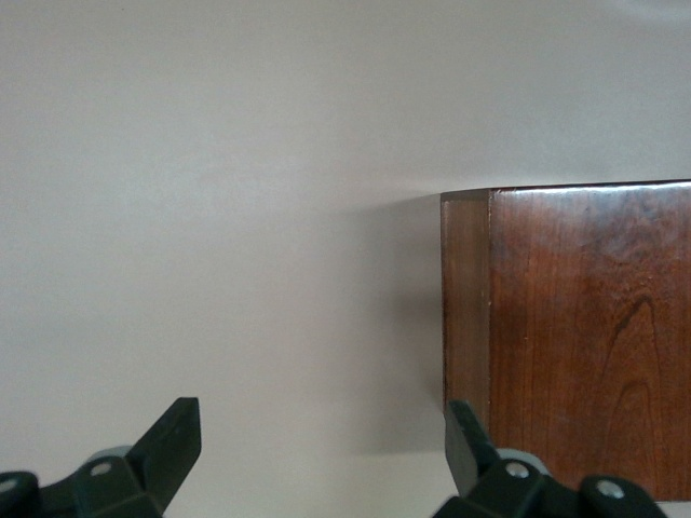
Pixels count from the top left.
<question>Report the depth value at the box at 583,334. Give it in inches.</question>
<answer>The distance from the camera to the box at 583,334 is 16.5 inches.</answer>
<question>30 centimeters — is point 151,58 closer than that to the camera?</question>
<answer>no</answer>
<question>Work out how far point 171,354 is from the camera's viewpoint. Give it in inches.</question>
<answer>The depth of point 171,354 is 25.3 inches.</answer>
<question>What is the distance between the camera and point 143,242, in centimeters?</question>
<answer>In camera coordinates, point 143,242 has a depth of 61.8 centimeters.</answer>
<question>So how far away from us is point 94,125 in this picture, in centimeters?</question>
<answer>Point 94,125 sits 59.4 centimeters from the camera.</answer>
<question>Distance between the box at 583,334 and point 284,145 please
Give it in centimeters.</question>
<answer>The straight-line distance between the box at 583,334 and point 284,145 is 44.7 centimeters.</answer>
